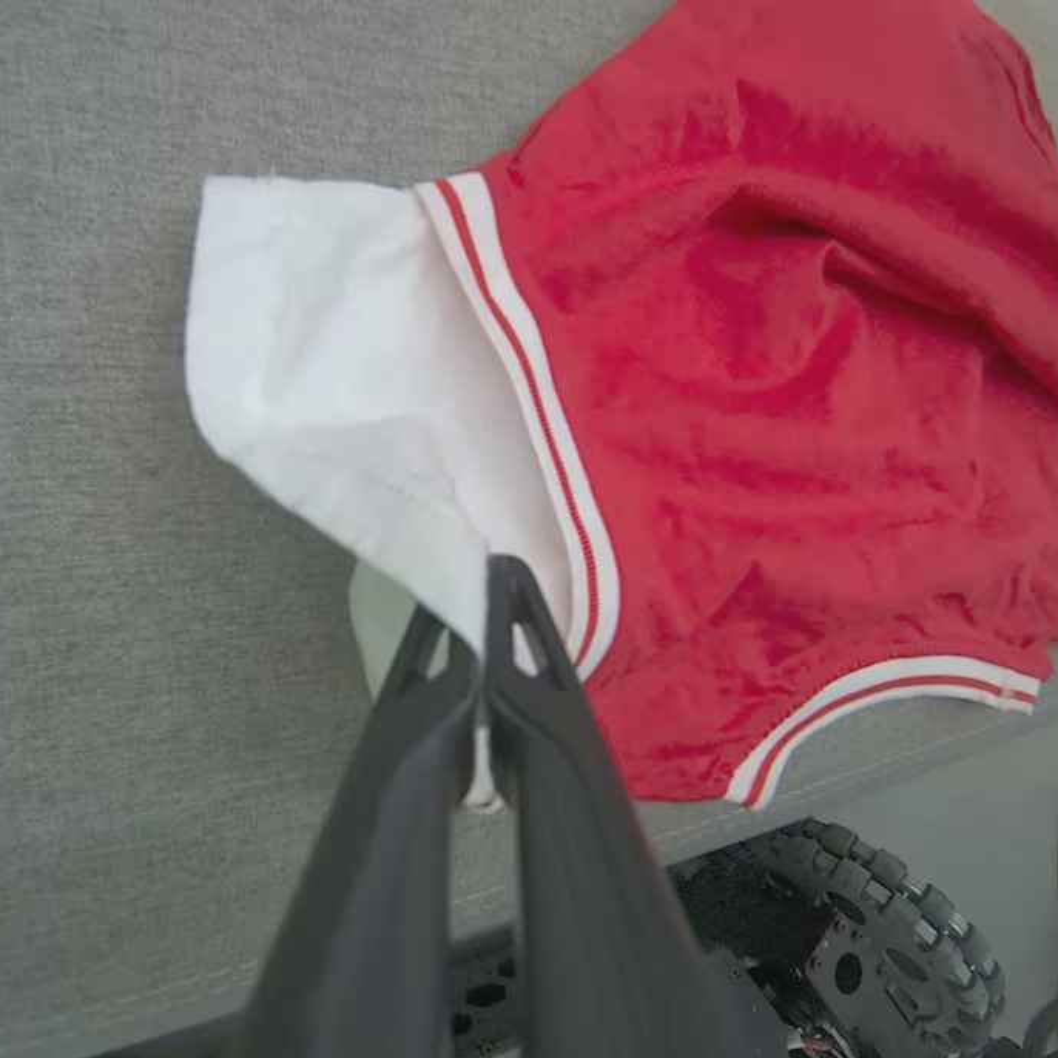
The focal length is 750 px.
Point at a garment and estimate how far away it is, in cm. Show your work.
Position in the image: (767, 360)
Endpoints: (606, 65), (854, 710)
Size in pixels = sqrt((854 - 606)^2 + (710 - 65)^2) = 691 px
Actual size ≈ 20.5 cm
Depth = focal length * actual size / size in pixels = 750 * 20.5 / 691 = 22.3 cm
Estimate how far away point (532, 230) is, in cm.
18.9
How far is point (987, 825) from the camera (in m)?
0.824
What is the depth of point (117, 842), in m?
0.157
